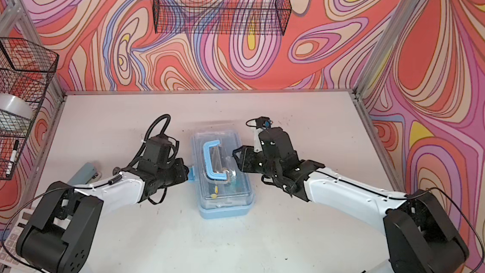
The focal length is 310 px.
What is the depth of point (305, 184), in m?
0.629
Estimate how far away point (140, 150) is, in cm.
77.0
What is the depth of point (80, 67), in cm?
118.2
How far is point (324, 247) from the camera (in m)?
0.858
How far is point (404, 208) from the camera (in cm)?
48.9
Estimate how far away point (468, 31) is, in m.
0.772
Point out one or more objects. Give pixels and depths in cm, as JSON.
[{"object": "grey duct tape roll", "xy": [14, 104], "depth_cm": 75.1}]
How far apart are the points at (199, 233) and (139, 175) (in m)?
0.306
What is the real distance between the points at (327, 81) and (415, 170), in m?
0.461
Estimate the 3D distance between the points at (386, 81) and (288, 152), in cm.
67.0
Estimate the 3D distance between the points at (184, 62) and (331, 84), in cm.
60.5
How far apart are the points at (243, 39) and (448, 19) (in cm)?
57.8
